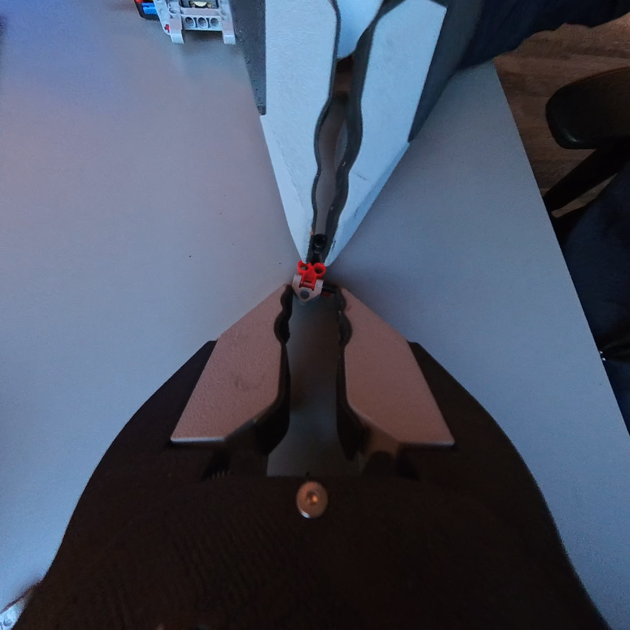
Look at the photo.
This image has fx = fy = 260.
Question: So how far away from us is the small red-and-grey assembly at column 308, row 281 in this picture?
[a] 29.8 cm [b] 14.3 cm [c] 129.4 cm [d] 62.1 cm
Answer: b

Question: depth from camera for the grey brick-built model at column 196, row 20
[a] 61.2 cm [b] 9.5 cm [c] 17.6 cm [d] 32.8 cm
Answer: c

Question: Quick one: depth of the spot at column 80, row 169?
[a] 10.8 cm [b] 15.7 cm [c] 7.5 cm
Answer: b

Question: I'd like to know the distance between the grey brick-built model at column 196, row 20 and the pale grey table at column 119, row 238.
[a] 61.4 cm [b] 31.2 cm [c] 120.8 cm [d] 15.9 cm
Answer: d

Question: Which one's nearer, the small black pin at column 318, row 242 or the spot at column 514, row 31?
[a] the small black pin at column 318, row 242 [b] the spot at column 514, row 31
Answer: a

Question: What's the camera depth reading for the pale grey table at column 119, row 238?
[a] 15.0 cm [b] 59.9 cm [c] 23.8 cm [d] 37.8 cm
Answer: a

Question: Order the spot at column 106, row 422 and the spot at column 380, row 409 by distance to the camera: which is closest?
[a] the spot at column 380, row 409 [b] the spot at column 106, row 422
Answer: a

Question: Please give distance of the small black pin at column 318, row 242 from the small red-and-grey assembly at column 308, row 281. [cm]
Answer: 2.1 cm.

